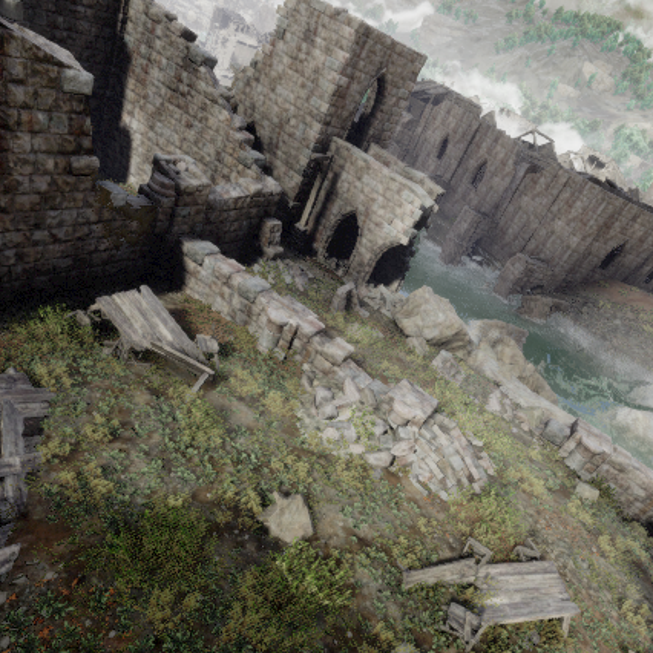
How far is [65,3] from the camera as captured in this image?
19777 millimetres

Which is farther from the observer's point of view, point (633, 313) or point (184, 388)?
point (633, 313)

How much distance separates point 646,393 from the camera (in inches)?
1260

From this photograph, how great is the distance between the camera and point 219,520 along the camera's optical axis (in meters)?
9.24

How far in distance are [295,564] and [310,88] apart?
69.2ft

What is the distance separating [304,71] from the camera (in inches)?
920

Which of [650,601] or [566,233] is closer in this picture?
[650,601]

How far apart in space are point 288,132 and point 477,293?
22703mm

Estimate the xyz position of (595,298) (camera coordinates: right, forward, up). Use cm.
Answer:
(2369, 4310, 233)

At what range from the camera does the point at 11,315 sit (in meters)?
12.8

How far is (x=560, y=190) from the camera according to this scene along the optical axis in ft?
144

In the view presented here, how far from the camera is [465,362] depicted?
70.6 ft

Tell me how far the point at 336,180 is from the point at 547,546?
18.6 metres

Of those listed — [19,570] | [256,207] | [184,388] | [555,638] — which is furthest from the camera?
[256,207]

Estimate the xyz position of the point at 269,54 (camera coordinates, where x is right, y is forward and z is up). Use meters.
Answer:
(-2.66, 24.40, 12.60)

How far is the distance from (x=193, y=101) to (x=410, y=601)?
19.8 metres

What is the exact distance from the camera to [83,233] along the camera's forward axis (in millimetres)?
13941

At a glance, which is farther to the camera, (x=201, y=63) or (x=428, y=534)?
(x=201, y=63)

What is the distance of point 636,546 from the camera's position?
42.9 ft

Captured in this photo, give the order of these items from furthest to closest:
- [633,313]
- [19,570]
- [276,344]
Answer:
[633,313], [276,344], [19,570]

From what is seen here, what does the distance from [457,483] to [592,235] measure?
118ft

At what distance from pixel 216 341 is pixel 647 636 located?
42.1 ft

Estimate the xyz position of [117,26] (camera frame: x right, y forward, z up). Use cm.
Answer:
(-857, 2163, 1217)
